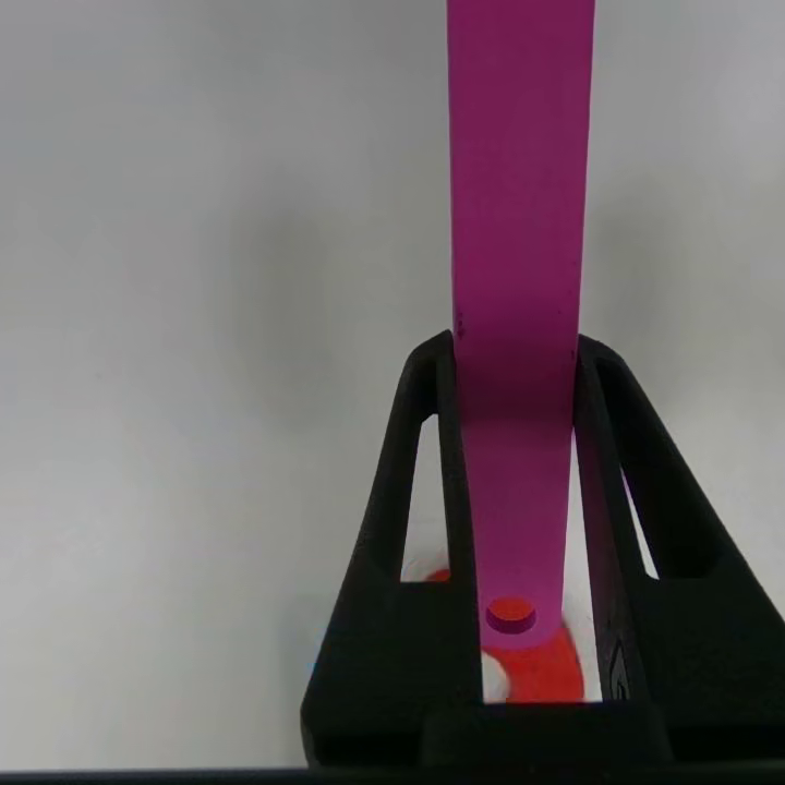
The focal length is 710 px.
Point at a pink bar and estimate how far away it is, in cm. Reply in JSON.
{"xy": [520, 219], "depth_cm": 10.7}
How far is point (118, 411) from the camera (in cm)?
18.8
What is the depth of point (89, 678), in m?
0.20
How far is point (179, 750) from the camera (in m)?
0.20
